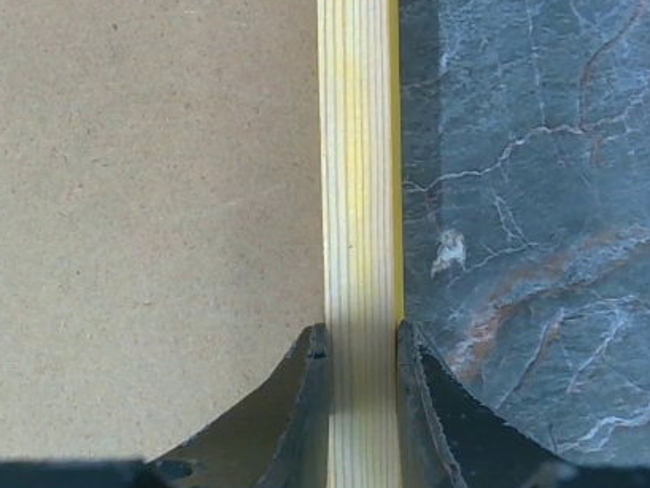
Input: What's the range from the camera to pixel (569, 183)? Round it. Write numbers in words.
Output: fifteen centimetres
Input: camera to pixel (590, 393) distance pls
Round it. Write numbers in words.
Output: fifteen centimetres
Input: Looking at this photo, what's the depth of pixel (250, 216)? Round it. Write numbers in words.
Output: seventeen centimetres
Input: what is distance of pixel (646, 272) to the camera
Round it. Write numbers in words.
Output: fifteen centimetres
Input: what is distance of pixel (218, 221) to the camera
Round it. Write numbers in words.
Output: seventeen centimetres
